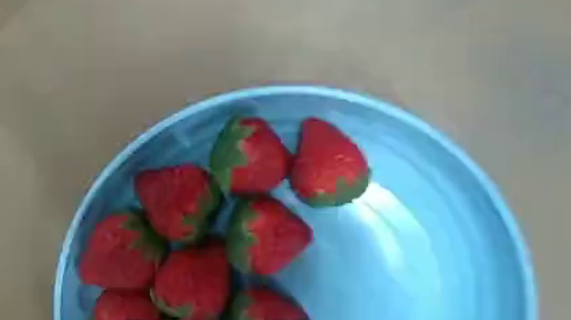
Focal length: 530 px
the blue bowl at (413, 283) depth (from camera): 23.2 cm
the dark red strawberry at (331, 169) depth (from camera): 20.0 cm
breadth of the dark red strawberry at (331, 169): 2.9 cm
